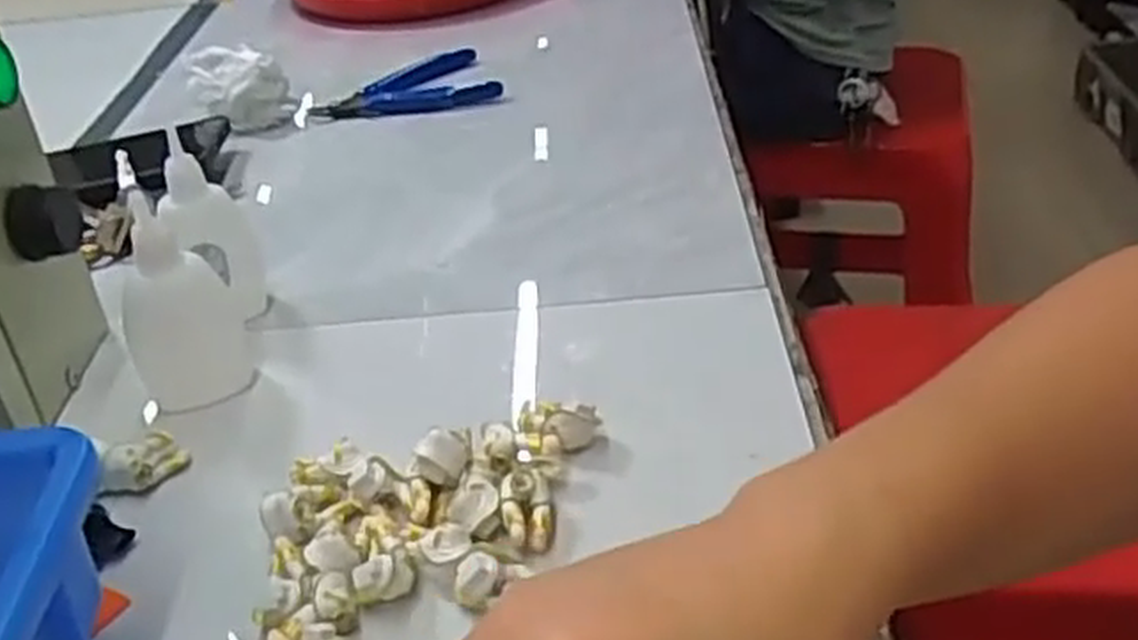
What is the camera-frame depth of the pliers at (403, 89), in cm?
73.5
